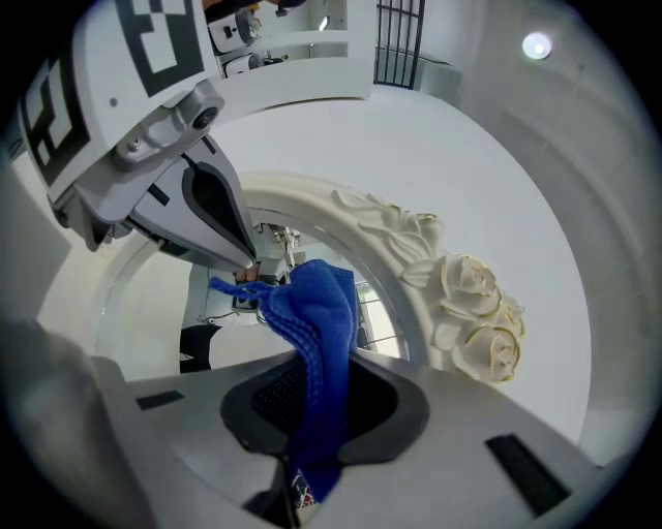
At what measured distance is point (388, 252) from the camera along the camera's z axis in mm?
122

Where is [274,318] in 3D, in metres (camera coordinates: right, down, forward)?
(-0.038, 0.034, 0.099)

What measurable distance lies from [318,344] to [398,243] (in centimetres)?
9.5

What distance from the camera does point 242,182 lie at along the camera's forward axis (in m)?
0.18

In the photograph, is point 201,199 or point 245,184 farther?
point 245,184

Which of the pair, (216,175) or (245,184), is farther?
(245,184)

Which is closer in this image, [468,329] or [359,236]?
[468,329]

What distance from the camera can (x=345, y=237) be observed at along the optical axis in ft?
0.50

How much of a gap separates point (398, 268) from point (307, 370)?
0.10m

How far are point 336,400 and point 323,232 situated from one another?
15.7 cm

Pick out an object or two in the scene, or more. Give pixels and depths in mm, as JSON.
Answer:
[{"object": "blue cloth", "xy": [319, 305], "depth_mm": 96}]

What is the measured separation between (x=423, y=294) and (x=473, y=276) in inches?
1.47

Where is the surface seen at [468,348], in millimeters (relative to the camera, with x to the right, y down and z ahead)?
(88, 52, 74)

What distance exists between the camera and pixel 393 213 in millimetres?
125

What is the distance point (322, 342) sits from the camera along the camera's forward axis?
86 mm

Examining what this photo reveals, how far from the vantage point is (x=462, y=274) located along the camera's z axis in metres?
0.09

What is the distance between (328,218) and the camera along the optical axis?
15.6cm

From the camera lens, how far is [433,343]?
0.09 m
